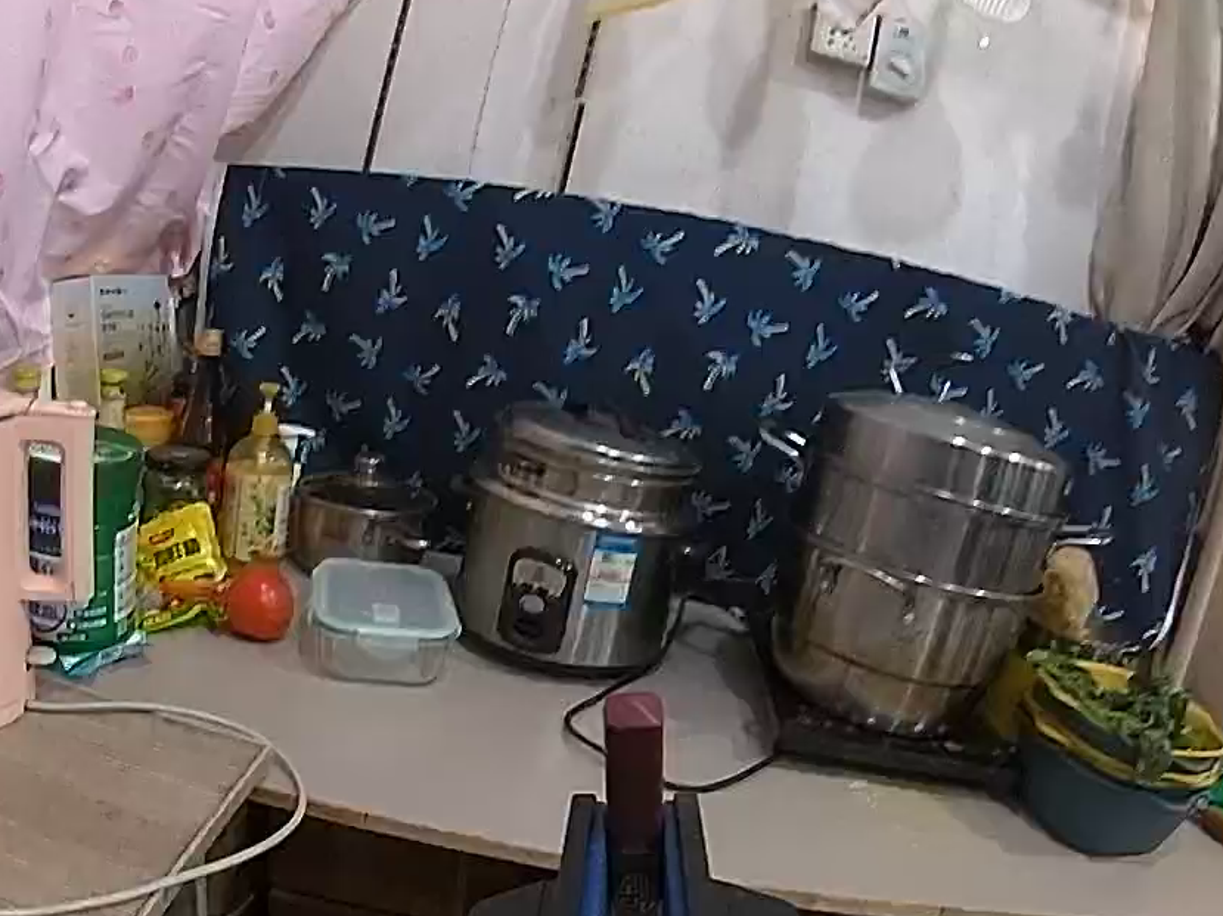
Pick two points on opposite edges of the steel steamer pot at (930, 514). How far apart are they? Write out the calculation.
Real span ≈ 33.0 cm
Edges: (825, 707), (943, 403)
Span in pixels = sqrt((943 - 825)^2 + (707 - 403)^2) = 326 px
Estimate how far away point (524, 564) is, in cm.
92.2
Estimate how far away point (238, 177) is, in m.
1.069
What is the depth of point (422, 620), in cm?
86.9
